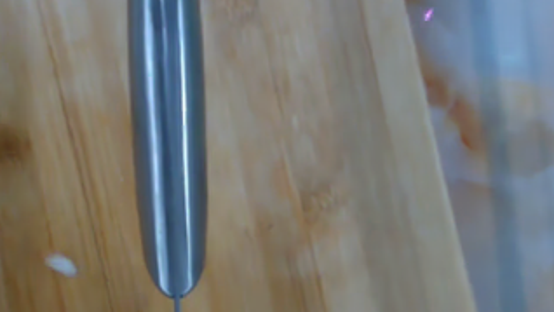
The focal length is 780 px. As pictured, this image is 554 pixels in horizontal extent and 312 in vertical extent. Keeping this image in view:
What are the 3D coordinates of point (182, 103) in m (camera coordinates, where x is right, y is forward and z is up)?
(-0.020, 0.164, 0.011)

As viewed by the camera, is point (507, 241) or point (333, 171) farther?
point (507, 241)

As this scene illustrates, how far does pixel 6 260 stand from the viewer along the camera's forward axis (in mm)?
299

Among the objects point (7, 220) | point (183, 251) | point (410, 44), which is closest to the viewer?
point (183, 251)

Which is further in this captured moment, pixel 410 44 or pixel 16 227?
pixel 410 44

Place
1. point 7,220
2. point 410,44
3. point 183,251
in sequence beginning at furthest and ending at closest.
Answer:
1. point 410,44
2. point 7,220
3. point 183,251

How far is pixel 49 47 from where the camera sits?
31.1 cm

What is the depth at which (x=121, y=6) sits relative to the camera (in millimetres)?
316

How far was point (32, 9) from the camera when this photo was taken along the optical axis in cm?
31.2

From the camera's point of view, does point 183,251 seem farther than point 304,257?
No

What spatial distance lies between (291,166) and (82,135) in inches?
3.31

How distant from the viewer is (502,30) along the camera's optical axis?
351mm

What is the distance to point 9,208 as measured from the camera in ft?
0.988

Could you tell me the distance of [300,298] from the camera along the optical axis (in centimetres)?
31.0

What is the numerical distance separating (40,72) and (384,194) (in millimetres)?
145

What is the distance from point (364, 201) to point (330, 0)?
81 mm

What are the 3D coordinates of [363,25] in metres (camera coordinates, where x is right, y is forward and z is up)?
(0.034, 0.326, 0.052)

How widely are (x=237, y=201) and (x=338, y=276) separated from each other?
50mm

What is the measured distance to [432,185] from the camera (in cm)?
32.2

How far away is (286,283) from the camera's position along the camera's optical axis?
0.310 meters

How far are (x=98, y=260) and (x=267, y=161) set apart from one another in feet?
0.255

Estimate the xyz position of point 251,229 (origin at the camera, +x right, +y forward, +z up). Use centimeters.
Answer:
(-1.0, 31.1, -2.9)

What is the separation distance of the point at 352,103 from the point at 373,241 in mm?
55
